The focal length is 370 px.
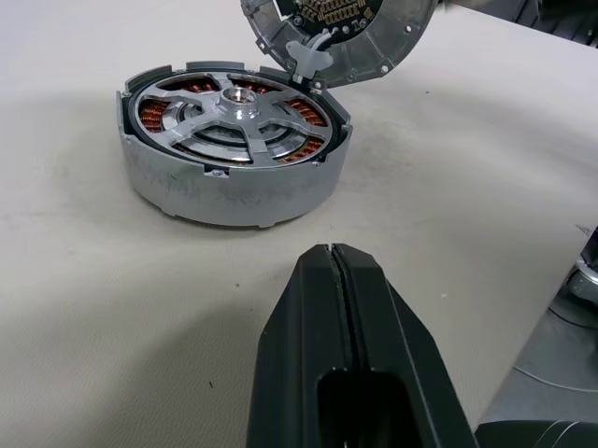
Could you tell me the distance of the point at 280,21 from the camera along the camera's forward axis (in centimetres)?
15.6

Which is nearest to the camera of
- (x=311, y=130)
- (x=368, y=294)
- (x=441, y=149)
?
(x=368, y=294)

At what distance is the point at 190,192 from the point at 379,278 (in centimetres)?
7.5

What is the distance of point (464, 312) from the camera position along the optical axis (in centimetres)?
12.2

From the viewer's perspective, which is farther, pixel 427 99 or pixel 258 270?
pixel 427 99

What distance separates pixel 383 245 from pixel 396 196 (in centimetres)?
3.6

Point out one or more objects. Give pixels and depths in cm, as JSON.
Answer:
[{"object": "spoked rotor", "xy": [230, 111], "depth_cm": 14.9}]

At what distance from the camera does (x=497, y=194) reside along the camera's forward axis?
18.2 centimetres

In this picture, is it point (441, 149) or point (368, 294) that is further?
point (441, 149)

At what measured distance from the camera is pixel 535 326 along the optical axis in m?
0.125

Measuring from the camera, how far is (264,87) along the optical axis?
170 millimetres

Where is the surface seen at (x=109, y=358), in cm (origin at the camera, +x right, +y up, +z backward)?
(-4.8, -3.4, -9.2)

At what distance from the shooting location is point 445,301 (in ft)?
0.405

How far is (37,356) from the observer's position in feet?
0.296

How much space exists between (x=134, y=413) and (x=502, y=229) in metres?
0.156

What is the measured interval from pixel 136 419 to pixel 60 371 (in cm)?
2.3

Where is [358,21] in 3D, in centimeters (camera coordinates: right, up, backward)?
(2.4, 8.2, -14.3)

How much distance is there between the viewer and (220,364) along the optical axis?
0.314 feet
